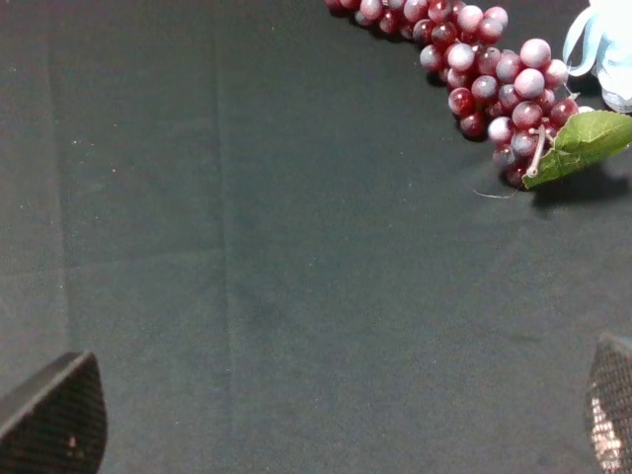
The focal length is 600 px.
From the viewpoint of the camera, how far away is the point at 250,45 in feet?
1.640

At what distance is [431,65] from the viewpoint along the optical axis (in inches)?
18.13

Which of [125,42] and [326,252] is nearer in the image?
[326,252]

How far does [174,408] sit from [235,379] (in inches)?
1.48

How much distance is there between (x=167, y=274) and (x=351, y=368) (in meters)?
0.134

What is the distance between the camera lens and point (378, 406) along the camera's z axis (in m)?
0.348

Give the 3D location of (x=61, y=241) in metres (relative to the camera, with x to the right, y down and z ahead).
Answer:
(-0.169, 0.005, 0.405)

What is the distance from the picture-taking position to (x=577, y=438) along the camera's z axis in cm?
33.9

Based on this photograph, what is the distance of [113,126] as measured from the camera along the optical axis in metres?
0.456

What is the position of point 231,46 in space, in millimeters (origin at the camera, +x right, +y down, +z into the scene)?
(-69, -154, 499)

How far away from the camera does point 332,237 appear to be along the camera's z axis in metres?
0.406

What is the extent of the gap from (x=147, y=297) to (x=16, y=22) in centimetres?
29.6

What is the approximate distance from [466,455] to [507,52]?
0.259 meters

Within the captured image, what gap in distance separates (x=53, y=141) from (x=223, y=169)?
0.425 ft

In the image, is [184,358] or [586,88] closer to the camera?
[184,358]

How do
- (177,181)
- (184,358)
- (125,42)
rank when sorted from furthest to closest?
(125,42) → (177,181) → (184,358)

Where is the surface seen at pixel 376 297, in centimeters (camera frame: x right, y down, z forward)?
(3.9, 4.1, 38.3)

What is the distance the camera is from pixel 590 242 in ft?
1.325

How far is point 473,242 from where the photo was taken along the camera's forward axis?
0.404 meters

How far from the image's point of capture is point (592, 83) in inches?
18.66

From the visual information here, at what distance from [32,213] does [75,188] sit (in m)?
0.033

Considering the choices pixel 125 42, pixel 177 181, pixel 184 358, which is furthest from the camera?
pixel 125 42
